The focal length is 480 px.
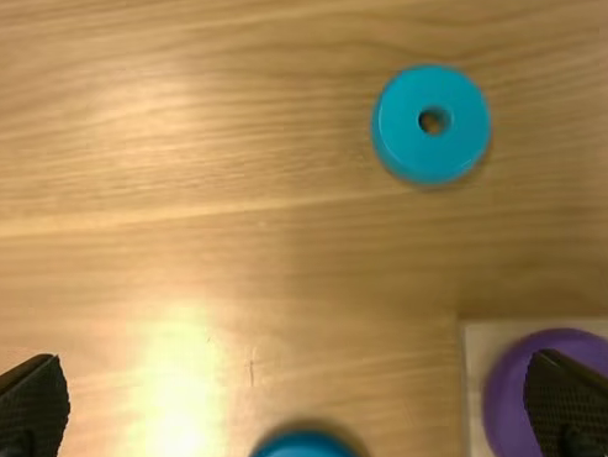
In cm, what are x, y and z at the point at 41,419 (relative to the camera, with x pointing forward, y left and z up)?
(7.2, 4.0, -2.9)

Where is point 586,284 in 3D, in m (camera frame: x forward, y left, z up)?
(0.263, -0.151, -0.030)

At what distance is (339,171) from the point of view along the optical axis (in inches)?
10.45

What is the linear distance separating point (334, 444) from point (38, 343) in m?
0.168

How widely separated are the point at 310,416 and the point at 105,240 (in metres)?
0.146

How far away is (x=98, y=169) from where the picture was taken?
265 millimetres

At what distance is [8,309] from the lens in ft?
0.859

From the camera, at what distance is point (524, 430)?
217mm

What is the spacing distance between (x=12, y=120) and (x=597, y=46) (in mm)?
333

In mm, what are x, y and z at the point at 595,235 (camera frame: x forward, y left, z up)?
(264, -157, -3)

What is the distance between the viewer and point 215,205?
264mm

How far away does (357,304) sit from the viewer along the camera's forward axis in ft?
0.861

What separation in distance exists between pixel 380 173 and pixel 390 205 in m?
0.018

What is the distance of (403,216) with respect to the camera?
26.5cm

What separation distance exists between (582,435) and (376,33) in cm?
24.2

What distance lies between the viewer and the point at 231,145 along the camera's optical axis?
0.266m

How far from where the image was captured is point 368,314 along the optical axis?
262 millimetres

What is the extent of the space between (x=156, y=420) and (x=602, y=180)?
0.900 feet
